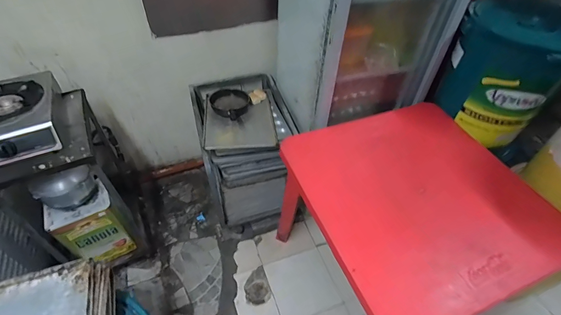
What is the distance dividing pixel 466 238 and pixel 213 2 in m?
1.389

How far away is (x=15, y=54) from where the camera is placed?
1.241m

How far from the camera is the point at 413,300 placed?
0.809m

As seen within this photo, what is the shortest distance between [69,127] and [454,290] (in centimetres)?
128.7

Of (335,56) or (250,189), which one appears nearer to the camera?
(335,56)

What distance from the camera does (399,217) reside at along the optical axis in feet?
3.329

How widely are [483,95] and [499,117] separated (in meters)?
0.132

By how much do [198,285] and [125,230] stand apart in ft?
1.392

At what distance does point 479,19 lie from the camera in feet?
3.545

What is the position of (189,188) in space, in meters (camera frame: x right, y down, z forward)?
(-0.542, 0.185, 1.863)

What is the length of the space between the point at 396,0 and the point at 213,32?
0.812 m

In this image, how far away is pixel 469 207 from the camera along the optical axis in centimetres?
99.9

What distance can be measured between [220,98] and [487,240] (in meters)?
1.215

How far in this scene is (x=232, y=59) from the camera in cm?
156.9

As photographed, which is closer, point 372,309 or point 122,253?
point 372,309

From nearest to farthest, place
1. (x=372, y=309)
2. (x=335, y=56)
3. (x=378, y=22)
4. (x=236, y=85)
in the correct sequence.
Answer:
(x=372, y=309), (x=335, y=56), (x=378, y=22), (x=236, y=85)

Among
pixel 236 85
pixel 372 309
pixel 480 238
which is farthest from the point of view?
pixel 236 85

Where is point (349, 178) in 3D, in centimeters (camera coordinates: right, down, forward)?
(24.4, 7.2, 109.8)

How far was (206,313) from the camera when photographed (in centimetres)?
140.3

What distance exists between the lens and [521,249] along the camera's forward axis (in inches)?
36.10

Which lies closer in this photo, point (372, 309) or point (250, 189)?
point (372, 309)

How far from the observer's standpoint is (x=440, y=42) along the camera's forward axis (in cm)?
128.3

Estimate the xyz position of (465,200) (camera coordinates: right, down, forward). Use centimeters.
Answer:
(59.6, 13.9, 100.8)
